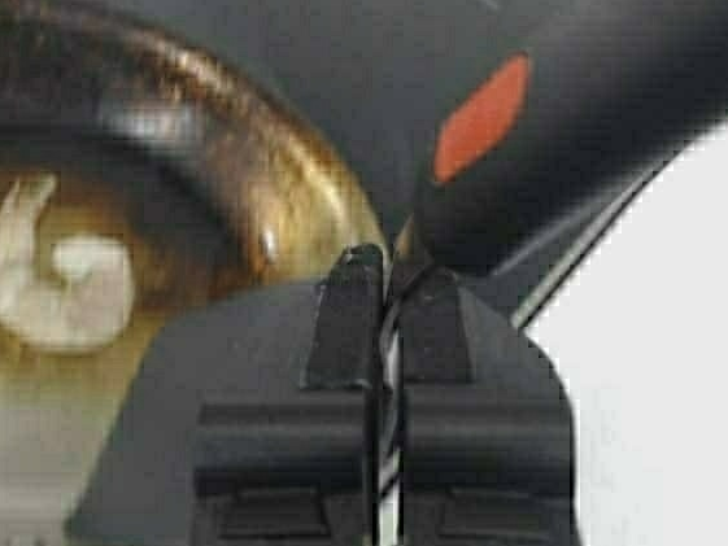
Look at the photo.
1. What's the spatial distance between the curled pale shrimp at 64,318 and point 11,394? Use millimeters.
32 mm
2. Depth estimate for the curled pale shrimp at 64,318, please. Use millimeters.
295 mm
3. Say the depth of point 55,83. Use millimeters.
310 mm
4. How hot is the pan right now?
Can't tell from the photo.
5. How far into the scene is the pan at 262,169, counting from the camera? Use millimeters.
310 mm
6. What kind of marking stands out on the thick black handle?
It has a reddish-orange elongated patch with angled ends.
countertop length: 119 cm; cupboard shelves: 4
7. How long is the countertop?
The countertop is 119 cm long.
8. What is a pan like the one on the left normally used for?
Cooking or frying food.
